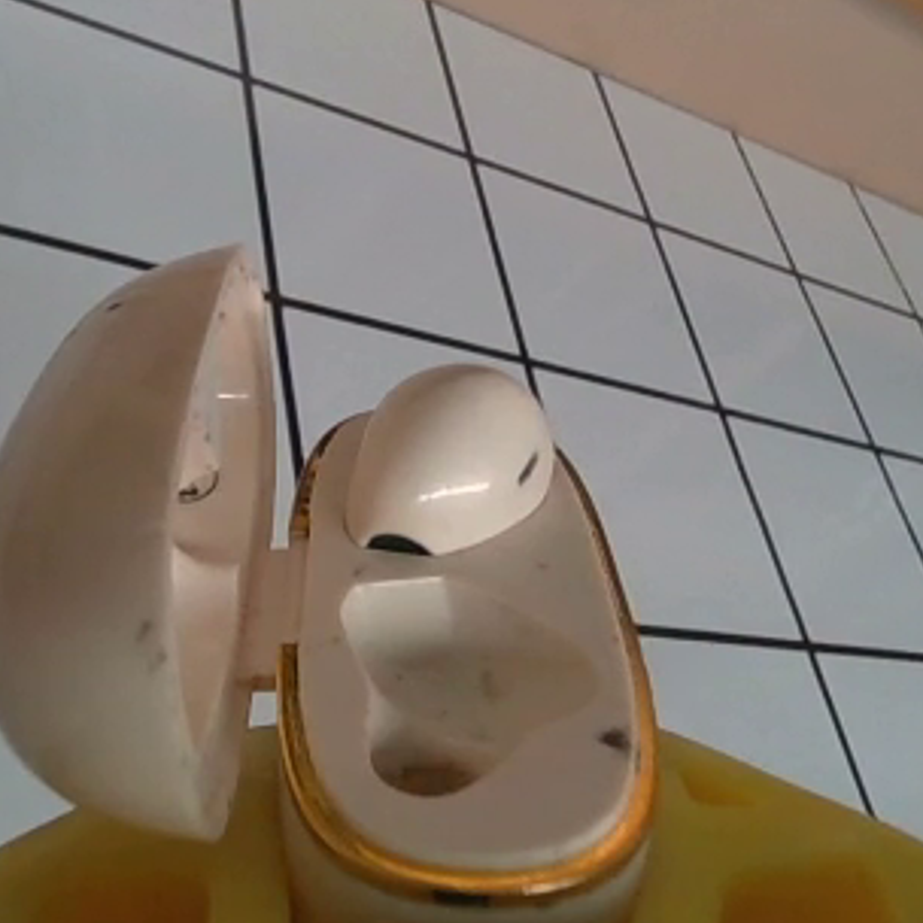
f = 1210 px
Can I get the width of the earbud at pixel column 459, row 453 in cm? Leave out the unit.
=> 1.4
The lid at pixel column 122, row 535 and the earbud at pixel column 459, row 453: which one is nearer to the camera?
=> lid
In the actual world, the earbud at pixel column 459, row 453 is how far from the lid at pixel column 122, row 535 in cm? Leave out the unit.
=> 3.0
